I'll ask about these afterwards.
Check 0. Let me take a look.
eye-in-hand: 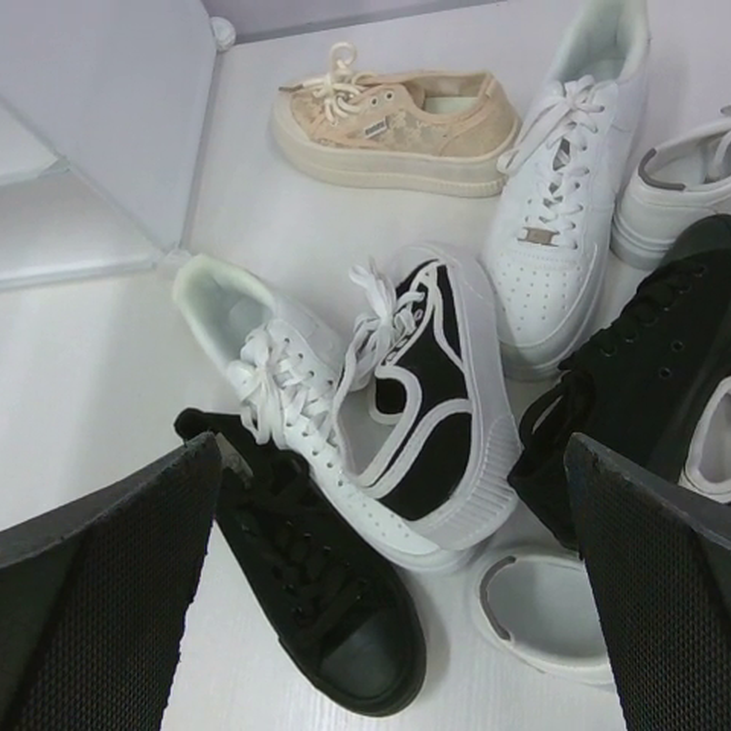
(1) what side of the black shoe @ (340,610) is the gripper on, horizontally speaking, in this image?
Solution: right
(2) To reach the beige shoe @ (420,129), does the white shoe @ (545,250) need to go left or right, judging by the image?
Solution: left
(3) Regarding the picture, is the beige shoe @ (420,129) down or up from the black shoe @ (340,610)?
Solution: up
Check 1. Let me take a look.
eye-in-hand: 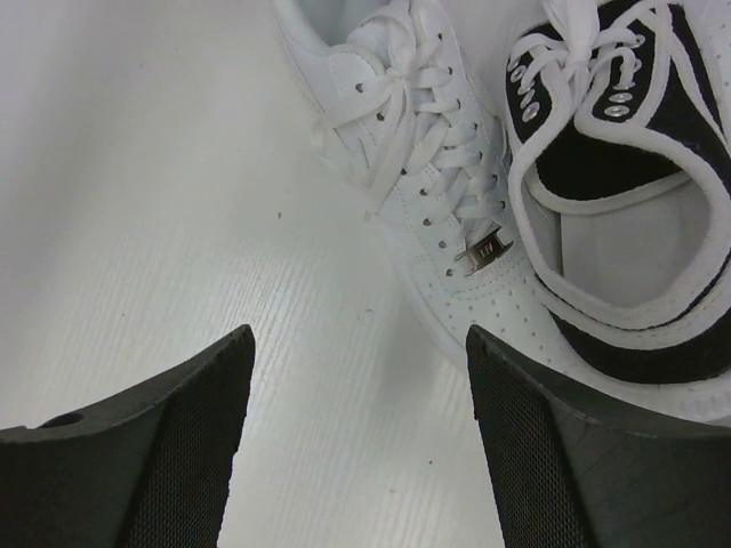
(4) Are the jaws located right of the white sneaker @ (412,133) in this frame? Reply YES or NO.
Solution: NO
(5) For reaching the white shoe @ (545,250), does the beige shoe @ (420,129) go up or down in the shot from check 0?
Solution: down
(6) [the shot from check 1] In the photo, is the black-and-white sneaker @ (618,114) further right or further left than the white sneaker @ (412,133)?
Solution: right
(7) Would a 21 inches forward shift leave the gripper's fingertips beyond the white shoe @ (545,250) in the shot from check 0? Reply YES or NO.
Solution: YES
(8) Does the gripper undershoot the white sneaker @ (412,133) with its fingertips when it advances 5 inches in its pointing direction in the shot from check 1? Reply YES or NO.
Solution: NO
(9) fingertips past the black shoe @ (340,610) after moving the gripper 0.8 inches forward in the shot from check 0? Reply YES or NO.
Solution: NO
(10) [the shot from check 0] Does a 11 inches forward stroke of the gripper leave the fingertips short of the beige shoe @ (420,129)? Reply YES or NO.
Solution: YES
